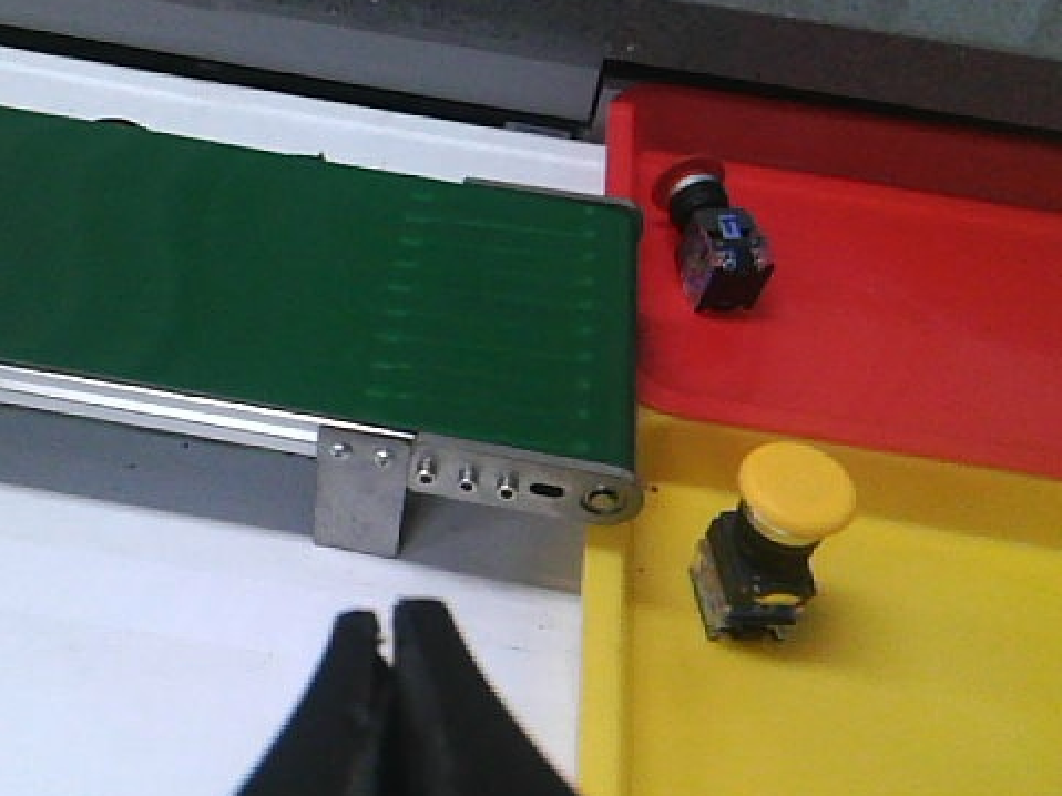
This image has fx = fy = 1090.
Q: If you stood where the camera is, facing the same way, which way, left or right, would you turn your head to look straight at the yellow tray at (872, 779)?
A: right
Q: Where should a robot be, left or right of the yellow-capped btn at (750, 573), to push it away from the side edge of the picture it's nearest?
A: right
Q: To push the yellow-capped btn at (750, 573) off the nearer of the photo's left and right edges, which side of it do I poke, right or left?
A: left
